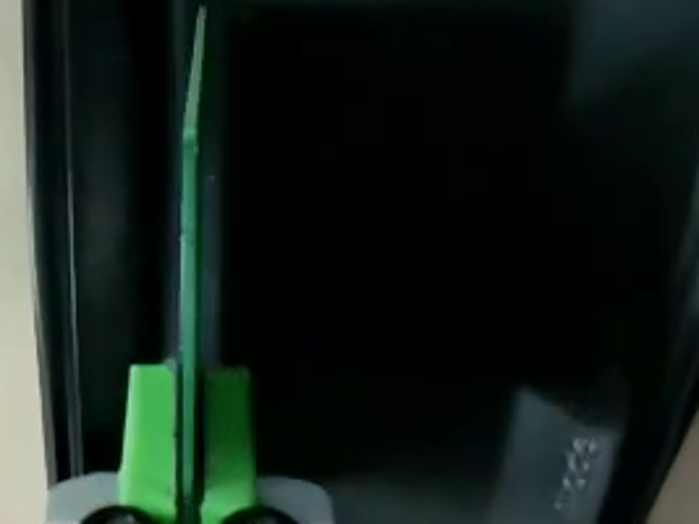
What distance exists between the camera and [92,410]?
0.210m

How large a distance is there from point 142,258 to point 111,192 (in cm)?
1.9

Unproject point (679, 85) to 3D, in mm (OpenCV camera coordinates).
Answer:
(46, -23, 123)

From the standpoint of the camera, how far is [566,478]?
155 mm

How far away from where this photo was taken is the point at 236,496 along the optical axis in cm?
11.9

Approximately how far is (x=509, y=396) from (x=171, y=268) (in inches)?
3.43

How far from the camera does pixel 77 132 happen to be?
0.181 metres

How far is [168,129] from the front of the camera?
19.6cm

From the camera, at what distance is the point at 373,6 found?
15.5 cm

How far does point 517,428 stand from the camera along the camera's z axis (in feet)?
0.526

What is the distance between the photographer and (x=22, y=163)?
0.253m

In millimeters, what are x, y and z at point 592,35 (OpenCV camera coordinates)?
(36, -32, 131)

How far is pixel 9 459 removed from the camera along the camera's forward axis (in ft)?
1.034

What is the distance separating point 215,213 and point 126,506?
0.092 m

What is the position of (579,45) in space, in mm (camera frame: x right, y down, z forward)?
(34, -31, 132)
